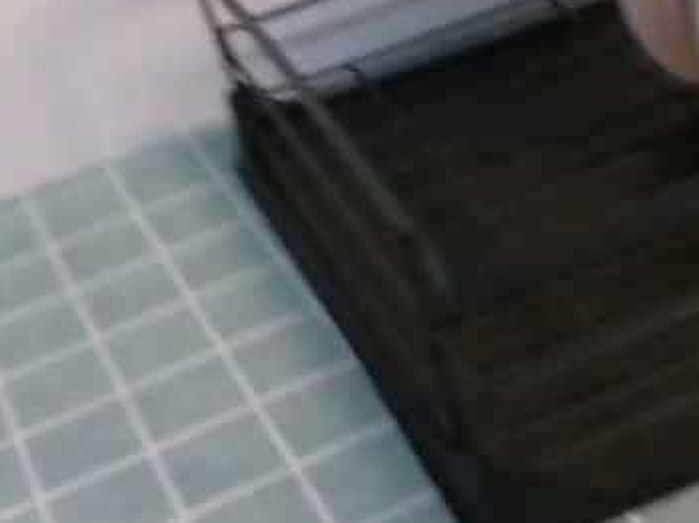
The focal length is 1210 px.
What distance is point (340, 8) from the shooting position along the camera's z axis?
67.9 centimetres

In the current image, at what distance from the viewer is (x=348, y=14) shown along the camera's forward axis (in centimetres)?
68.3

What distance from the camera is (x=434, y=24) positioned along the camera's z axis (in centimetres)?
70.8

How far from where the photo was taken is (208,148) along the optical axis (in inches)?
28.36

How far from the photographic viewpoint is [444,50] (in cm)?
71.6
